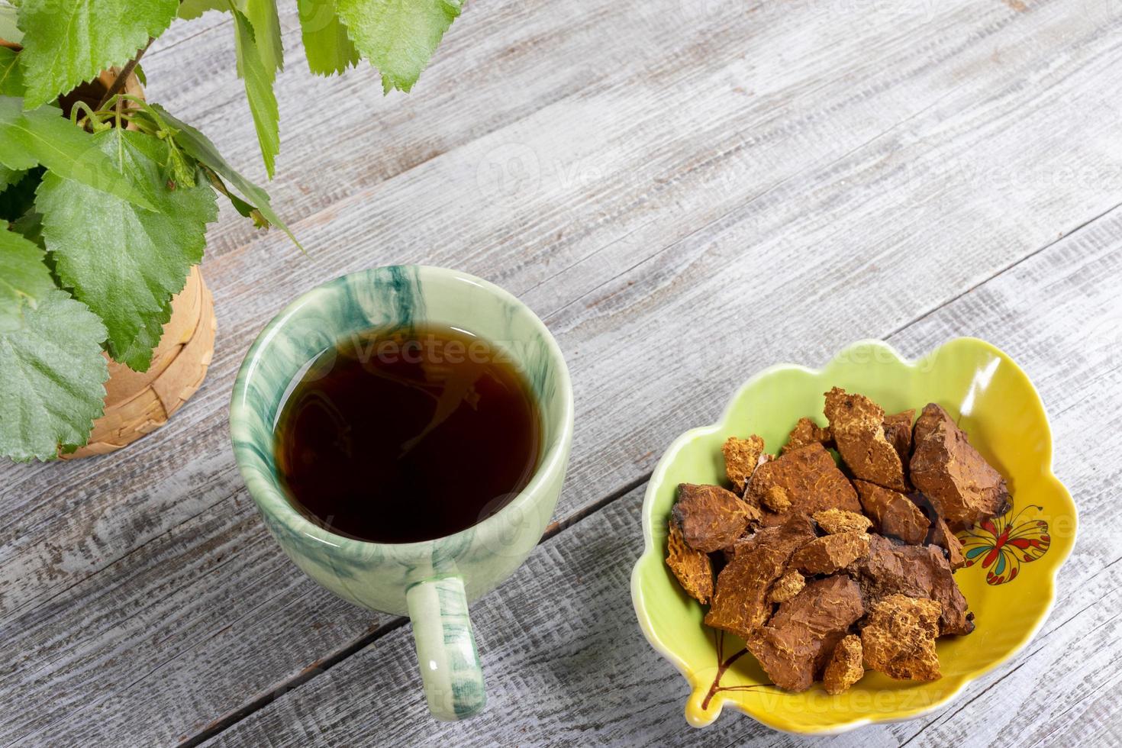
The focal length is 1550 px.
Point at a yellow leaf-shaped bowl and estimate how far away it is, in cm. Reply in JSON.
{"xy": [988, 546], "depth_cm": 47.3}
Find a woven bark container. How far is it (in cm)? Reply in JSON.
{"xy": [162, 377], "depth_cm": 48.9}
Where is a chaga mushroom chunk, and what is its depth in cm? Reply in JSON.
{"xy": [954, 472], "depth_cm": 46.4}
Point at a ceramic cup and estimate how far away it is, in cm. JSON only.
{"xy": [425, 562], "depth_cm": 40.1}
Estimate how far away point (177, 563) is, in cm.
49.2
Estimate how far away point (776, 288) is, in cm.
55.0
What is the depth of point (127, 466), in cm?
50.6
